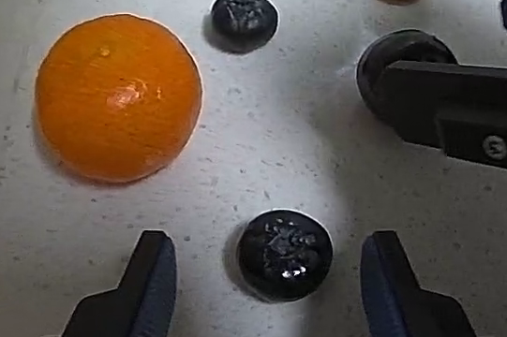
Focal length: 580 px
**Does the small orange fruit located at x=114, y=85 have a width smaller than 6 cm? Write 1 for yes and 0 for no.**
1

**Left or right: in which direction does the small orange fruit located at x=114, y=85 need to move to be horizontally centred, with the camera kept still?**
right

